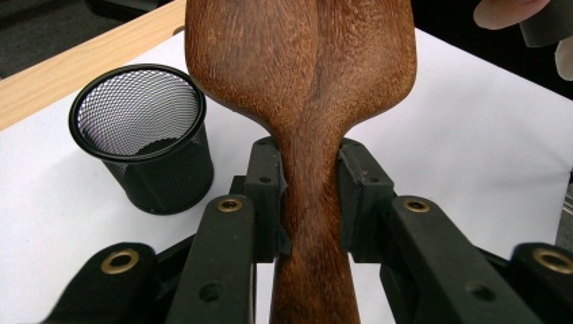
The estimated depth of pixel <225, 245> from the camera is 2 inches.
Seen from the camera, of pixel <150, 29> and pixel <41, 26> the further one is pixel <41, 26>.
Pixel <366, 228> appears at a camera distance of 3 inches.
